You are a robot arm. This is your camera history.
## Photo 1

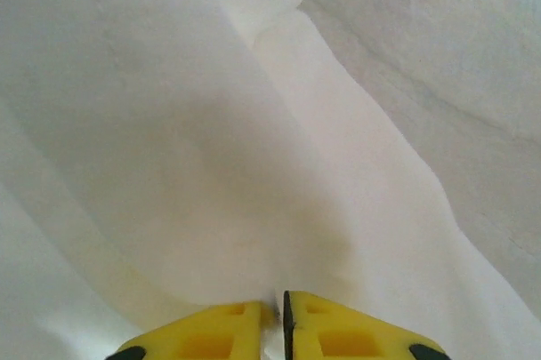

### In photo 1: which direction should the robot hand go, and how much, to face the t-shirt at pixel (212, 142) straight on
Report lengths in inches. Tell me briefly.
Jog 1.0 in left and 0.9 in up.

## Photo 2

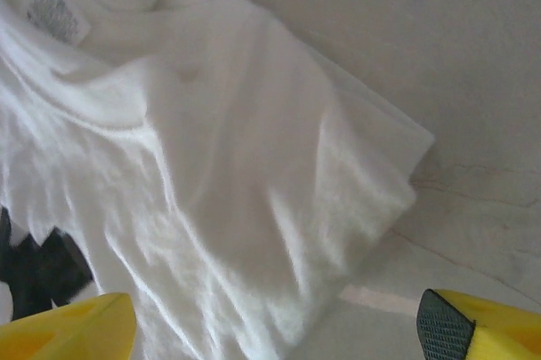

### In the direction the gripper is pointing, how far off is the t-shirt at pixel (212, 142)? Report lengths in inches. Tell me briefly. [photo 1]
2.6 in from the fingertips.

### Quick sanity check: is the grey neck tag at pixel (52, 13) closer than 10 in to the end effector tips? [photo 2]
yes

